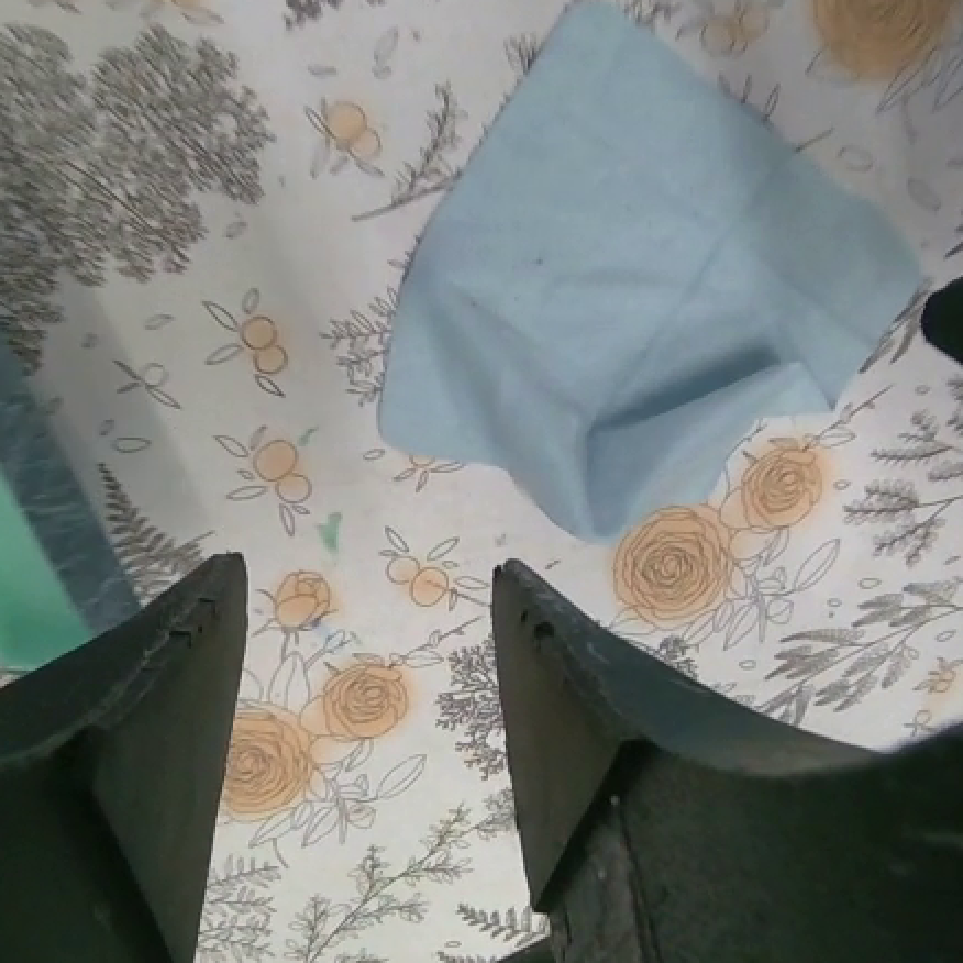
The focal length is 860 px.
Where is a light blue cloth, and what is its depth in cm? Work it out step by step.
Position in the image: (640, 280)
Endpoints: (508, 472), (761, 123)
Size in pixels = √((761 − 508)² + (472 − 123)²) = 431 px
Physical size ≈ 12.2 cm
Depth = focal length × physical size ÷ size in pixels = 860 × 12.2 ÷ 431 = 24.3 cm
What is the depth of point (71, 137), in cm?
22.2
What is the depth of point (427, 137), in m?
0.232
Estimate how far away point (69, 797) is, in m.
0.065
